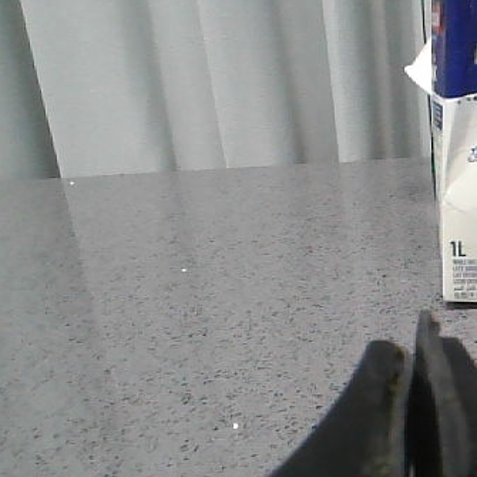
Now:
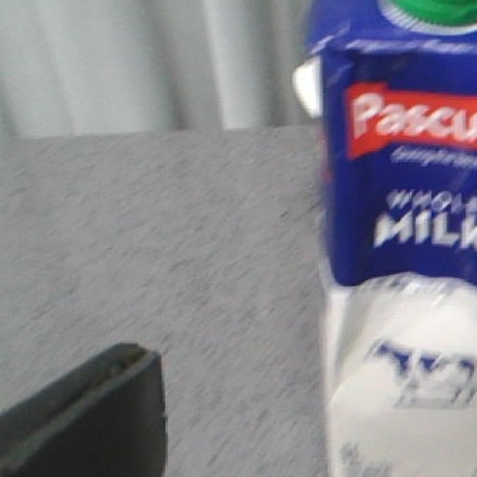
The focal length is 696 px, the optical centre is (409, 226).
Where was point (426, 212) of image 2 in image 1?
out of view
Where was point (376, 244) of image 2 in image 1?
[476, 63]
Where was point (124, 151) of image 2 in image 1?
[267, 177]
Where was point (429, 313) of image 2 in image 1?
out of view
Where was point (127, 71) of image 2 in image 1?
[273, 121]
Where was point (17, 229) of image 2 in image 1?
[192, 213]
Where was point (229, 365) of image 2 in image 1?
[359, 260]
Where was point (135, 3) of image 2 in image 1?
[284, 68]
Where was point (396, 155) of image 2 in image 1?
out of view
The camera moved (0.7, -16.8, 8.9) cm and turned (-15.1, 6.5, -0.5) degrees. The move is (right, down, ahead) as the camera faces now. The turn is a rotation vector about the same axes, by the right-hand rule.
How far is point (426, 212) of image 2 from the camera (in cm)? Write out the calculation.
Same point in image 1: out of view, so can't triangulate
Depth: about 21.0 cm
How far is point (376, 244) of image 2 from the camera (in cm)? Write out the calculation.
Same point in image 1: (476, 63)
Lens distortion: small
Without the rotation = (476, 63) rotated by (15.1, -6.5, 0.5) degrees = (402, -147)
Shift in y = -147 - 244 = -391 px
Pixels from centre = -147 - 226 = -373 px
Depth = (focal length * move down - pixels from centre * move ahead) / shift = (696 * (-16.8) - (-373) * 8.9) / (-391) = (-11692.8 - (-3319.7)) / (-391) = -8373.1 / (-391) = 21.4 cm
